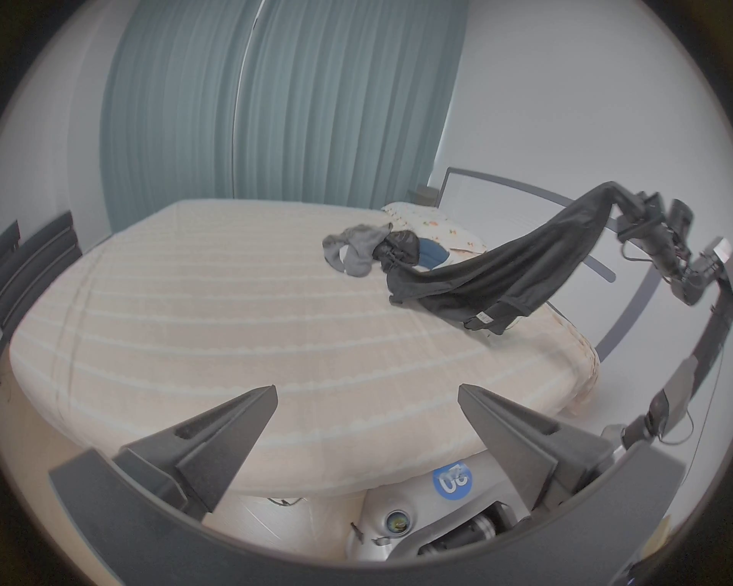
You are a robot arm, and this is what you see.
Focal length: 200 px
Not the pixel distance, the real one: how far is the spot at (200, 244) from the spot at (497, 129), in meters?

~1.641 m.

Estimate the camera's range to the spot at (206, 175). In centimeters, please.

~121.4 cm.

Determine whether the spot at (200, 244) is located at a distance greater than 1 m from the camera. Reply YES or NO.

NO.

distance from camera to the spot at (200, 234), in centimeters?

~62.6 cm.

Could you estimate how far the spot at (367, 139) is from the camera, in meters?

~1.355 m.

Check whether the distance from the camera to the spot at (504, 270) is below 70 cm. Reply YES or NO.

YES.

